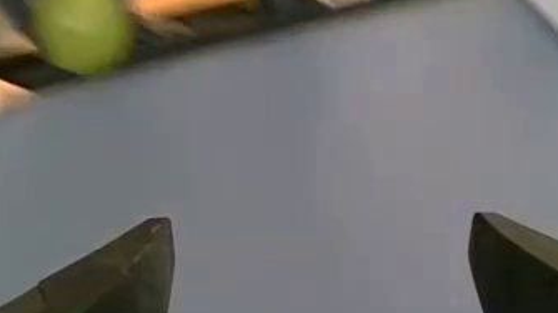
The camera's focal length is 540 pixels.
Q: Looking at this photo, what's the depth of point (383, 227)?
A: Close to 34.7 centimeters.
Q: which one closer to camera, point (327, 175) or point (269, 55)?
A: Point (327, 175), by the look of it.
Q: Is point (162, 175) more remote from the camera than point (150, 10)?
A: No
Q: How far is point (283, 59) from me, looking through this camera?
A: Looks like 50.9 centimeters.
